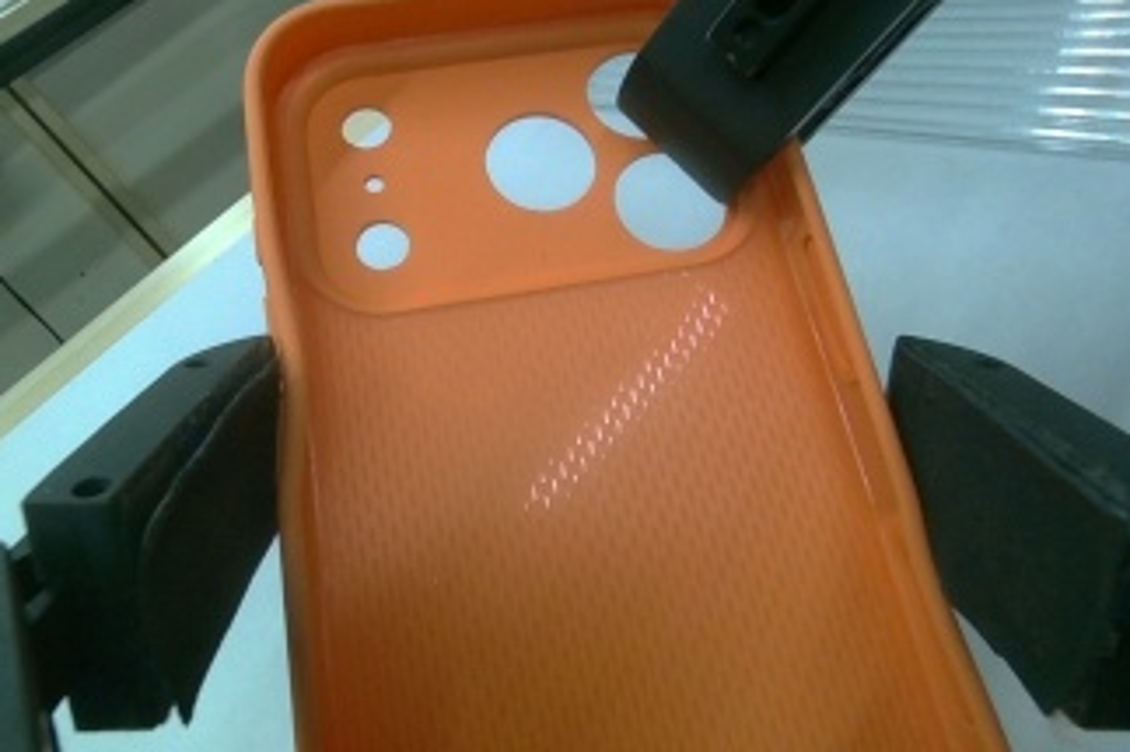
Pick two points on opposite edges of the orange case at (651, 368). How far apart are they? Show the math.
Real span ≈ 6.6 cm
Edge pixels: (287, 398), (866, 351)
Span in the image = √((866 − 287)² + (398 − 351)²) = 581 px
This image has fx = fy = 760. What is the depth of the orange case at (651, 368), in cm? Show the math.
Depth = focal length × real span / span in the image = 760 × 6.6 / 581 = 8.6 cm
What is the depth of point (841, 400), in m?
0.089
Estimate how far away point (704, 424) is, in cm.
9.0
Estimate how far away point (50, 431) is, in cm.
33.5
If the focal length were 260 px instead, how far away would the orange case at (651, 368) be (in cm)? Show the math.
Depth = focal length × real span / span in the image = 260 × 6.6 / 581 = 3.0 cm
